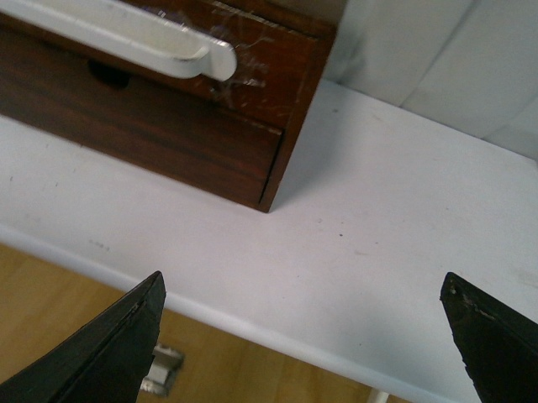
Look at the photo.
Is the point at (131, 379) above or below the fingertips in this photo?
below
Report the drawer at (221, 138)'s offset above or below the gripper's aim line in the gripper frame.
down: 2.9 cm
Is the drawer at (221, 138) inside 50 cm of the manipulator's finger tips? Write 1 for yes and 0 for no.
1
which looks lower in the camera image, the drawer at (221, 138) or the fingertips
the fingertips
